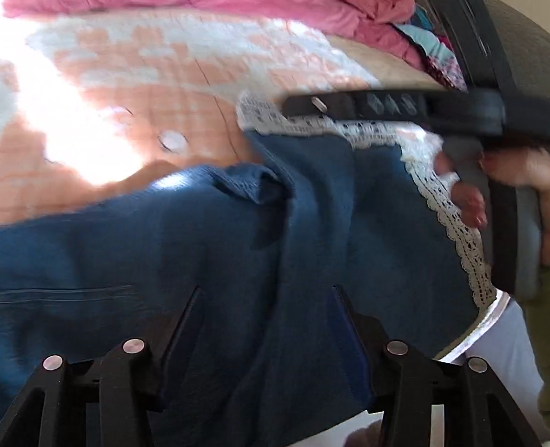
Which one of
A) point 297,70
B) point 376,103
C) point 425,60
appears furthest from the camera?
point 425,60

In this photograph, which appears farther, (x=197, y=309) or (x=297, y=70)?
(x=297, y=70)

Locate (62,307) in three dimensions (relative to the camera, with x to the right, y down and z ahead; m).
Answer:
(-0.104, 0.041, 0.108)

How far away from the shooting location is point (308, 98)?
16.2cm

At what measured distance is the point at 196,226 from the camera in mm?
165

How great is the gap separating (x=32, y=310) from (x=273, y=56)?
0.525m

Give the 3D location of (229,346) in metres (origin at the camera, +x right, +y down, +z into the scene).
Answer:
(-0.022, 0.061, 0.132)

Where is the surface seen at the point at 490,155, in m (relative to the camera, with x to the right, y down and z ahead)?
(0.134, -0.042, 0.137)

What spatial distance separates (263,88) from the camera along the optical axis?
376 mm

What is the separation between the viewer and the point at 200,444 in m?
0.100

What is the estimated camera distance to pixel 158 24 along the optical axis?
18.24 inches

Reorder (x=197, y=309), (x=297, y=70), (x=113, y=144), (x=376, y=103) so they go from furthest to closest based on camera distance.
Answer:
(x=297, y=70)
(x=113, y=144)
(x=376, y=103)
(x=197, y=309)

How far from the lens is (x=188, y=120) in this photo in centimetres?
28.5

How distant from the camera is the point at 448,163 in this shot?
0.176 meters

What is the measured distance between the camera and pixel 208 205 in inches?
6.94

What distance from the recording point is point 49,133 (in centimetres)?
21.5

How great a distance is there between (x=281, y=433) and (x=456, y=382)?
9.4 centimetres

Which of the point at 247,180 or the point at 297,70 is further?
the point at 297,70

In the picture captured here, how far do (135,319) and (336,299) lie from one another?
0.094m

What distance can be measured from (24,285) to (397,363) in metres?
0.166

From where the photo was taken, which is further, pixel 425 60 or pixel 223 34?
pixel 425 60

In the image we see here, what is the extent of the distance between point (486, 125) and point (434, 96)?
30mm

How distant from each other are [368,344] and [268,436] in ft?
0.263
